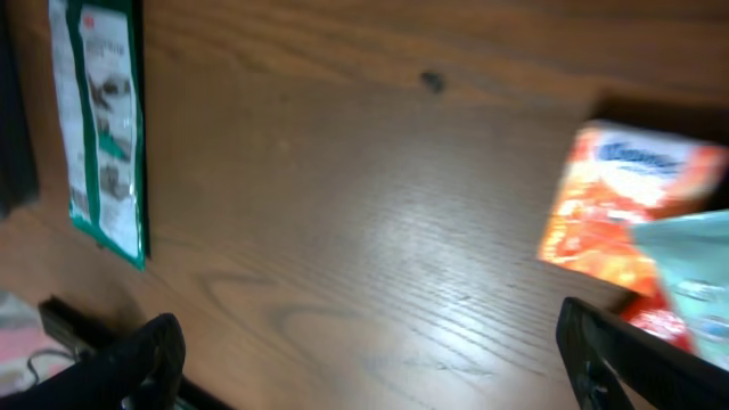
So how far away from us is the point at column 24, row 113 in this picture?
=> The point at column 24, row 113 is at a depth of 45.4 centimetres.
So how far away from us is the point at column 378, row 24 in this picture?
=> The point at column 378, row 24 is at a depth of 22.7 centimetres.
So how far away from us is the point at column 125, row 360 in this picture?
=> The point at column 125, row 360 is at a depth of 8.0 centimetres.
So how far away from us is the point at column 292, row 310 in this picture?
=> The point at column 292, row 310 is at a depth of 33.4 centimetres.
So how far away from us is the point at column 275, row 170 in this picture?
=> The point at column 275, row 170 is at a depth of 29.7 centimetres.
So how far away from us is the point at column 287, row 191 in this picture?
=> The point at column 287, row 191 is at a depth of 29.8 centimetres.
